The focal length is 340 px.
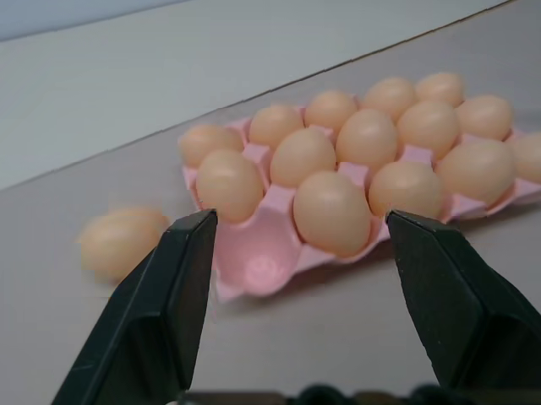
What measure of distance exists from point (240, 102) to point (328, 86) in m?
0.090

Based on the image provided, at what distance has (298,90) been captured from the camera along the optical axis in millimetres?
328

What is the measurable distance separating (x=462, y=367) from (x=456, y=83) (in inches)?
9.77

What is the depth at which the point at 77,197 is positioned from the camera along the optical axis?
8.93 inches

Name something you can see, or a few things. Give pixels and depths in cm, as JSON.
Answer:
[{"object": "pale orange-tan loose egg", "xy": [122, 240], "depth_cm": 16.7}, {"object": "pink moulded egg carton", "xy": [253, 267], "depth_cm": 17.5}]

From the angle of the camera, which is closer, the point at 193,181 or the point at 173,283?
the point at 173,283

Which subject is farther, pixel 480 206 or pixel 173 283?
pixel 480 206

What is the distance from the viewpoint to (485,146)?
185 millimetres

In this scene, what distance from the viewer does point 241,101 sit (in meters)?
0.316

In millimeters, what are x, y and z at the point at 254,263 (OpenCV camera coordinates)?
(-8, 32, 177)

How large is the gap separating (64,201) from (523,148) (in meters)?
0.294

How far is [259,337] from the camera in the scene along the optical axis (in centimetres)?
15.7

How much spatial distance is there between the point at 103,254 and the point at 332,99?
170mm

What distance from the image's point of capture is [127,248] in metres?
0.168

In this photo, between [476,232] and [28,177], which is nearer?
[476,232]

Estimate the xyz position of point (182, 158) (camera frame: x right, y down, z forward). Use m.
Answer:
(-0.056, -0.029, 0.211)

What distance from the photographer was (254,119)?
0.221 meters

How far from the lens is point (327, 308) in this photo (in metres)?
0.167
